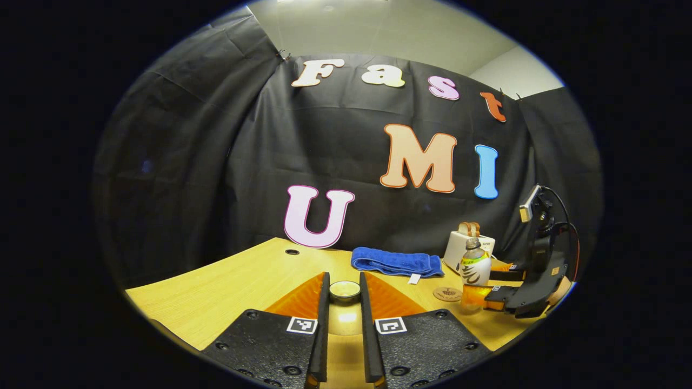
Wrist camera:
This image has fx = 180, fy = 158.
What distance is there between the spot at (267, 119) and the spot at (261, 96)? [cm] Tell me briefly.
My estimate is 16.7 cm.
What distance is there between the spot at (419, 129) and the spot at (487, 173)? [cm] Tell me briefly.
My estimate is 39.0 cm.
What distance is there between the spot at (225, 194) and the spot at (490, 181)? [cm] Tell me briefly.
My estimate is 114.8 cm.
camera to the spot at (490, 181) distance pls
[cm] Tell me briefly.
About 56.7 cm from the camera.
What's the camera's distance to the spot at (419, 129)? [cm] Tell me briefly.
Estimated at 68.1 cm.
